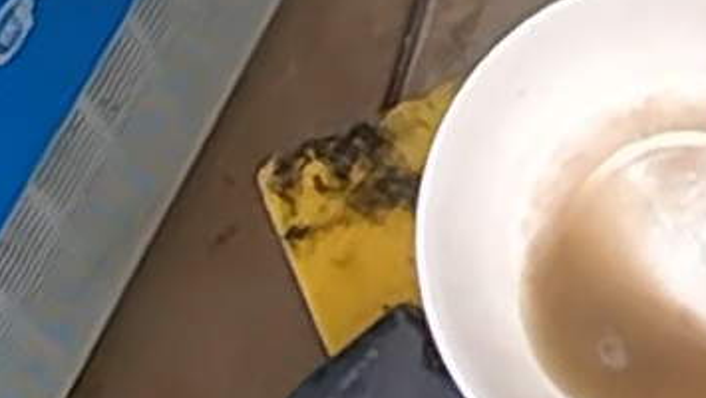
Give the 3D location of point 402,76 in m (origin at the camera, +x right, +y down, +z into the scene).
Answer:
(0.041, -0.100, 1.166)

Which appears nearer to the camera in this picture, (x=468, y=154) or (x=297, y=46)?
(x=468, y=154)

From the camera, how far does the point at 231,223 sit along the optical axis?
112.5 cm

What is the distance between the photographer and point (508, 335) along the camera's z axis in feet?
1.358

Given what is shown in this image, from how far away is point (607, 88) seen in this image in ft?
1.404

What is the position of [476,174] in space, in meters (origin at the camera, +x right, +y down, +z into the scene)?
(0.036, -0.007, 0.417)

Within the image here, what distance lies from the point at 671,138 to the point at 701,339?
62mm

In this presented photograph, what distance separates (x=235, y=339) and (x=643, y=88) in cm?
70.9

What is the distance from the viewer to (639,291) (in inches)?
17.10

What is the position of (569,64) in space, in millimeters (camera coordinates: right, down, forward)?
(63, -39, 411)

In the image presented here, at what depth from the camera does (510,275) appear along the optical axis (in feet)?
1.403

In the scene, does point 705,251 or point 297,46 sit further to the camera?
point 297,46

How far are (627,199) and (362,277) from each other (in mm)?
225

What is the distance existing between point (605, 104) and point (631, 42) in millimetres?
32

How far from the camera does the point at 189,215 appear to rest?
3.684 feet

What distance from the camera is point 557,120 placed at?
1.415 ft

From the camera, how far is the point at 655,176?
0.437 meters

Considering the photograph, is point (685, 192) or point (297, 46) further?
point (297, 46)

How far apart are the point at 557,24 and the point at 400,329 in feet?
0.748

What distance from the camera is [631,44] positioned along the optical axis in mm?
408

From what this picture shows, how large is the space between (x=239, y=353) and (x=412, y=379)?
1.722ft
